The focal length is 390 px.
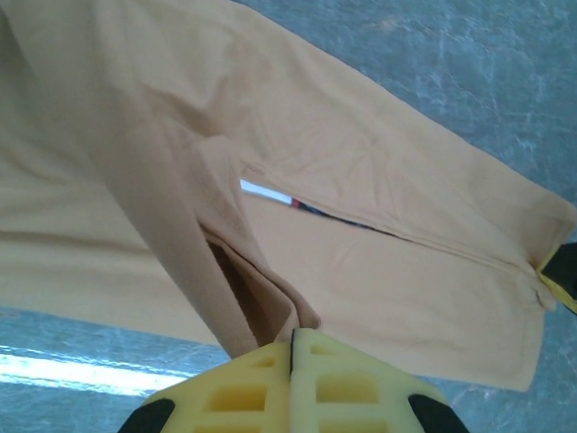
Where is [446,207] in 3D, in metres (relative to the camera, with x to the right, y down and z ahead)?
(0.141, -0.008, 0.347)

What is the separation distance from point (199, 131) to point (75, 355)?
150 millimetres

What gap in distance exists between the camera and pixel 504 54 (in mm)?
377

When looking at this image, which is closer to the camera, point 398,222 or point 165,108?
point 165,108

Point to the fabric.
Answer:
(262, 288)

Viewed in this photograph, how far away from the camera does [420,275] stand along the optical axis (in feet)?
1.10

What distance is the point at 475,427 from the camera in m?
0.38

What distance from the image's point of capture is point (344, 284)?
0.989 feet

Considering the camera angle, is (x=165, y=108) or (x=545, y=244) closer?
(x=165, y=108)

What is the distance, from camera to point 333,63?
0.948ft

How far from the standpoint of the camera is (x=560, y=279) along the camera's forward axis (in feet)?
1.14

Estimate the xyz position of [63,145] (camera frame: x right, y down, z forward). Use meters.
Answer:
(-0.125, -0.039, 0.213)

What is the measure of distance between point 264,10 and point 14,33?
149 millimetres

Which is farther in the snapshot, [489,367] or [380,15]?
[489,367]

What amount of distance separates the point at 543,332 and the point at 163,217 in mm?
431

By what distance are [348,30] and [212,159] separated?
15.2 cm

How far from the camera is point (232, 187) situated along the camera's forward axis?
0.25m

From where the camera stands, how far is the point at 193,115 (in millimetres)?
240
